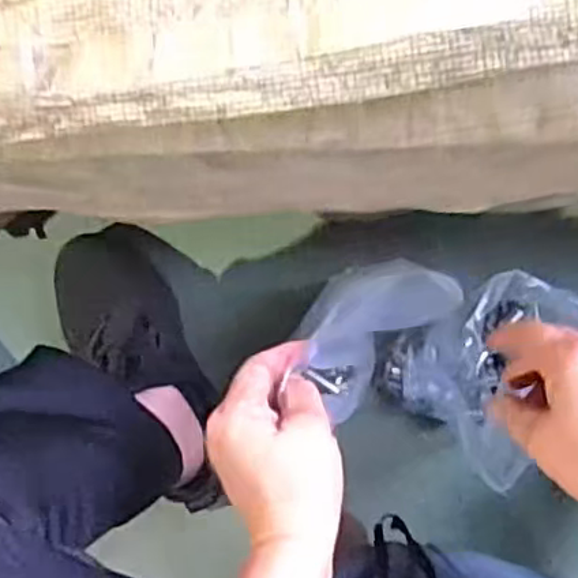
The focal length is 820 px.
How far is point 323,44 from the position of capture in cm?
36.7

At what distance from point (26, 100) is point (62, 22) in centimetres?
3.9

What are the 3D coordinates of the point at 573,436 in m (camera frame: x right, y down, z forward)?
(0.125, 0.065, 0.363)

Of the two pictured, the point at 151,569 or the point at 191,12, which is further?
the point at 151,569

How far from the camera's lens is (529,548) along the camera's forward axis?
64.0cm

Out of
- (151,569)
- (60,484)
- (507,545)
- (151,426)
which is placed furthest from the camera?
(151,569)

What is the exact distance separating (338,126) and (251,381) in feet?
0.447

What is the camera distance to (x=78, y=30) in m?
0.374

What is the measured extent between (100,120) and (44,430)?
17.6 cm

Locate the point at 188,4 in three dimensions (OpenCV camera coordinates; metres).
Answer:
(-0.046, -0.131, 0.375)

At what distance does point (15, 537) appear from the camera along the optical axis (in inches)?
14.10

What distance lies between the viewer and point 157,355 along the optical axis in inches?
24.05

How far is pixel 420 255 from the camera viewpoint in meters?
0.713

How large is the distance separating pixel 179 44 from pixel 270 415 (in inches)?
7.19

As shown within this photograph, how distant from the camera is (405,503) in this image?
26.03 inches

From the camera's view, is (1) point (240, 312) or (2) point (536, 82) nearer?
(2) point (536, 82)

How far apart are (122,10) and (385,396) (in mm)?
396

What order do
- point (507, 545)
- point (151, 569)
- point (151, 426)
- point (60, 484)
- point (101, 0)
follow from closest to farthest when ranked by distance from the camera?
point (101, 0), point (60, 484), point (151, 426), point (507, 545), point (151, 569)

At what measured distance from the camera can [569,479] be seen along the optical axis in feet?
1.195

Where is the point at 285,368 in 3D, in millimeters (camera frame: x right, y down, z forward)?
(-2, 43, 434)

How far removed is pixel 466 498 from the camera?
2.151 ft

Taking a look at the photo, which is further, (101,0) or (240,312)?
(240,312)

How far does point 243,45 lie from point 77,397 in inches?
9.76
